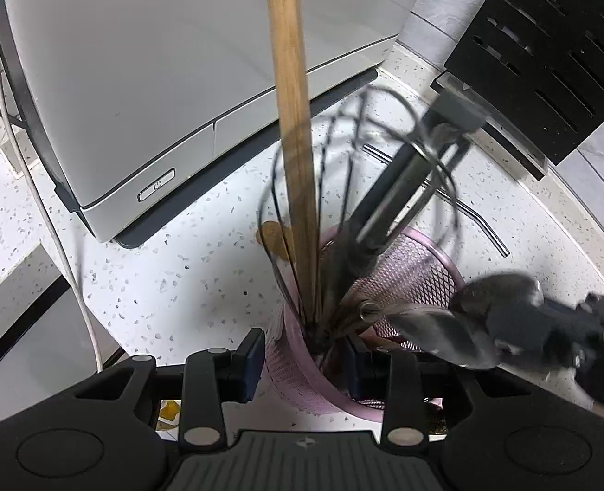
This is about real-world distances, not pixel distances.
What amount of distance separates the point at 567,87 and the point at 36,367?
1.862 ft

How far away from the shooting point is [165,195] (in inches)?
8.56

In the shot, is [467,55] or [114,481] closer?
[114,481]

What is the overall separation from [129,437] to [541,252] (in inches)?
16.08

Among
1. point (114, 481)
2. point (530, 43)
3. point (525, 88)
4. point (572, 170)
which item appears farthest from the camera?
point (572, 170)

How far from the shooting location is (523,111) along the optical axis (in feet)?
0.918

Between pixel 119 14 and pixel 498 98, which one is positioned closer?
pixel 119 14

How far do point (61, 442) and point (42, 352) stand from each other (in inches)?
11.33

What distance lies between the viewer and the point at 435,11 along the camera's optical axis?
0.310 m

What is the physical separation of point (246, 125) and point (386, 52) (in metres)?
0.228

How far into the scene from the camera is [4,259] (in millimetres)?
188

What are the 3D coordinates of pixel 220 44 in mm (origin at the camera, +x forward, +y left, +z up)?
(152, 41, 102)

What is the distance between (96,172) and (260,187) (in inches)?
5.50

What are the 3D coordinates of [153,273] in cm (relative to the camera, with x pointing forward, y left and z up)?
(21.7, 9.9, -1.8)

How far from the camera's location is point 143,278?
0.214 meters

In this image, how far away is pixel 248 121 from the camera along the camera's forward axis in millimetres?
240

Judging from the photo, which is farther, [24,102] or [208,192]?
[208,192]

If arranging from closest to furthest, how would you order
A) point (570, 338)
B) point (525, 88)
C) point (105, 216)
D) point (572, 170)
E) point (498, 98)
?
1. point (570, 338)
2. point (105, 216)
3. point (525, 88)
4. point (498, 98)
5. point (572, 170)

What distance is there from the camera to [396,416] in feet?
0.217

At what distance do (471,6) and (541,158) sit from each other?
0.187 m

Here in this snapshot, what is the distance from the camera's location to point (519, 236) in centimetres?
32.5

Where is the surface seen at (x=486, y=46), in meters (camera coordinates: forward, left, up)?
(0.262, -0.178, 0.194)

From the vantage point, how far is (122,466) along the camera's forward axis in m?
0.047
